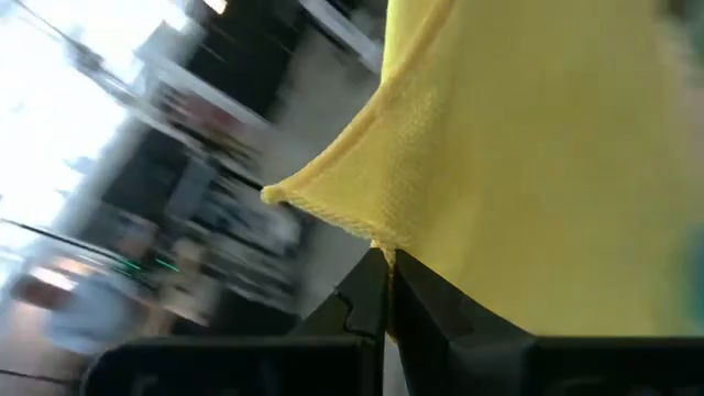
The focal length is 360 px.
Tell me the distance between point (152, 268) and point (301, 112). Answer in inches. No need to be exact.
~73 in.
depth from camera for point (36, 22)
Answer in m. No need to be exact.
~2.43 m.
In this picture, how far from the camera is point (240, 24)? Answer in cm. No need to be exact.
~309 cm.
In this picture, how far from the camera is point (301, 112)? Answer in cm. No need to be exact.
~339 cm.
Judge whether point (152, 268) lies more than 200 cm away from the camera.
Yes.
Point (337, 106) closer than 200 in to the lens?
Yes.
